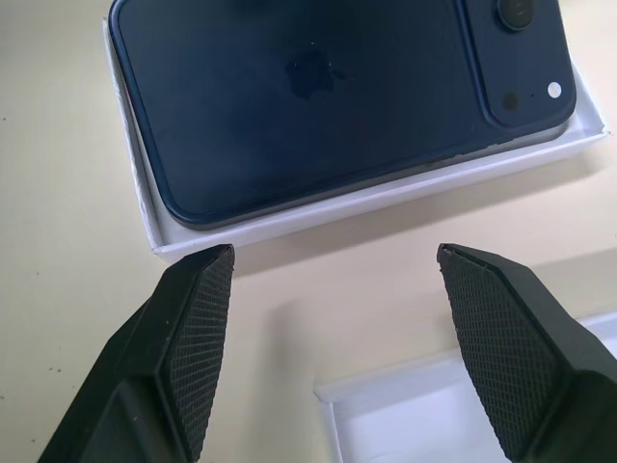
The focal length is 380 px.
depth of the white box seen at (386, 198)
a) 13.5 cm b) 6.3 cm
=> a
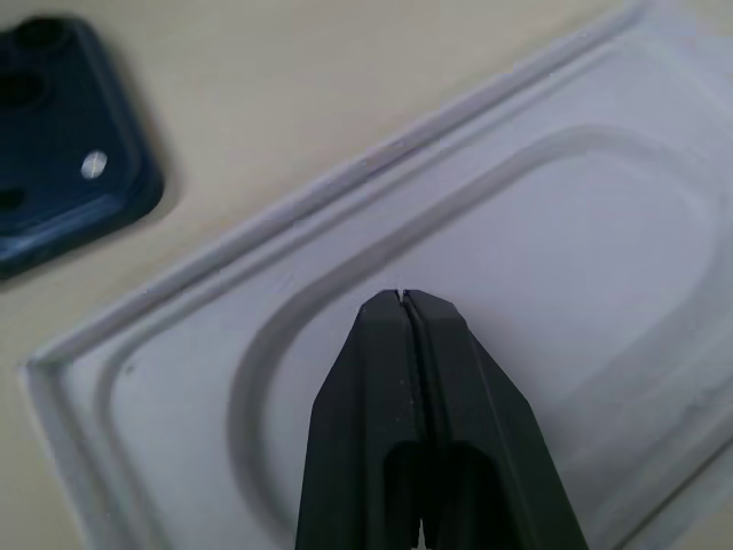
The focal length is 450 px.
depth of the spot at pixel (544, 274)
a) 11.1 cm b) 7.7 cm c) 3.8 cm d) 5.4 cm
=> a
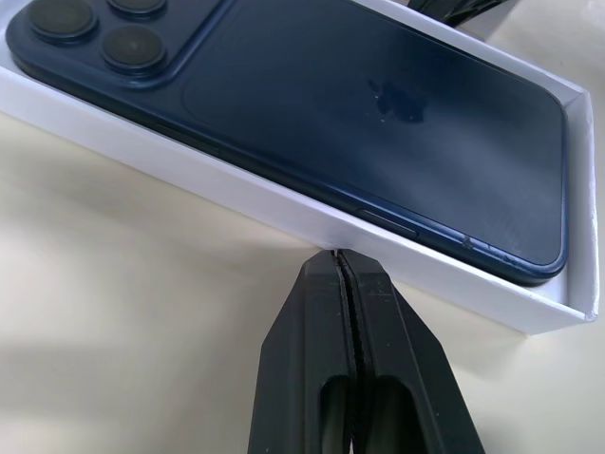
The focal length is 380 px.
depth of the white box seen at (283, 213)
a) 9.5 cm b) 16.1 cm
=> a
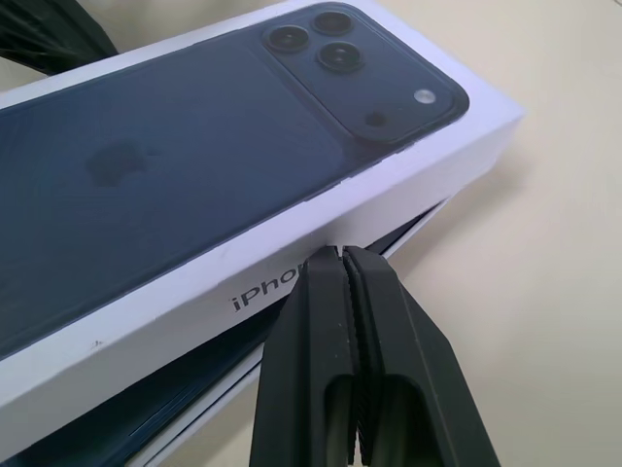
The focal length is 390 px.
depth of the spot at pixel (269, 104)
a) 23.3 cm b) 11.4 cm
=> b
